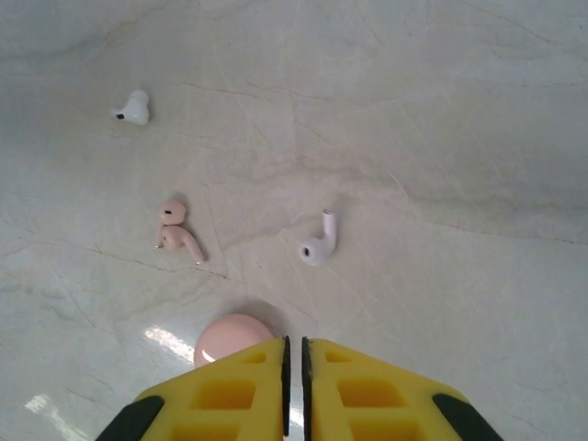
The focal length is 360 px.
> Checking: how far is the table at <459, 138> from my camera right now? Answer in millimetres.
185
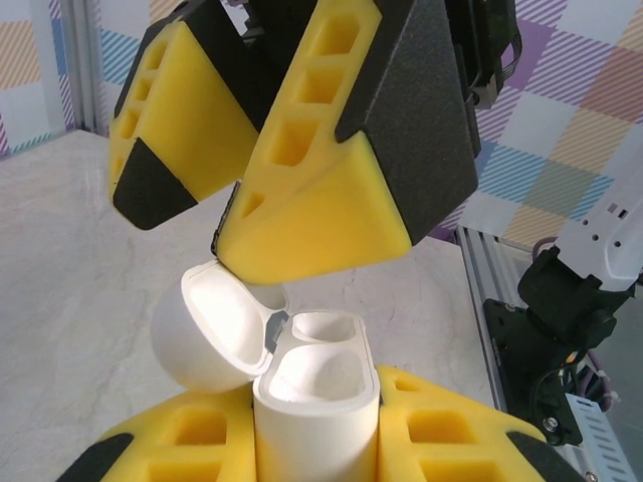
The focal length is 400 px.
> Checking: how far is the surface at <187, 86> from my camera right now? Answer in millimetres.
123
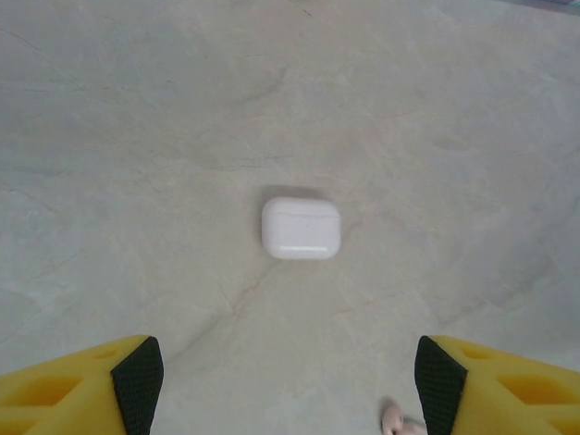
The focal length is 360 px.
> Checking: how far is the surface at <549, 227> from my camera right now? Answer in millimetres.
372
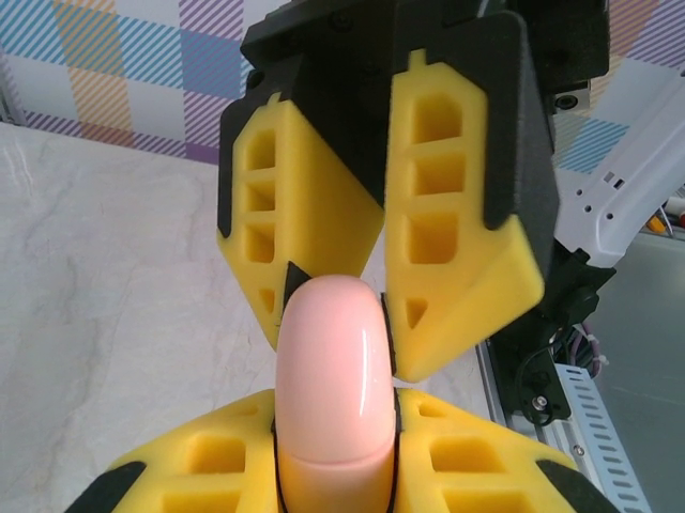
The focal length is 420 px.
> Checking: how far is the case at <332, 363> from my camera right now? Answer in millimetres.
65
